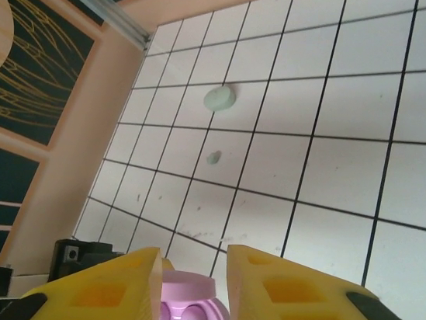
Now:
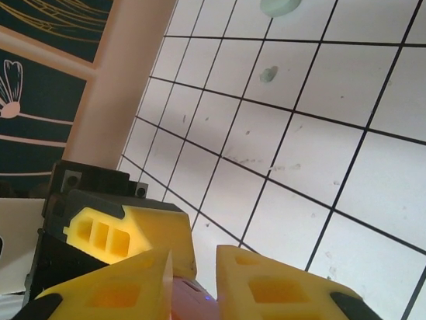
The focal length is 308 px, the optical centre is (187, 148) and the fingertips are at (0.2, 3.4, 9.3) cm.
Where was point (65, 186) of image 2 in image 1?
[67, 259]
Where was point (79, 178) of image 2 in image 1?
[77, 251]
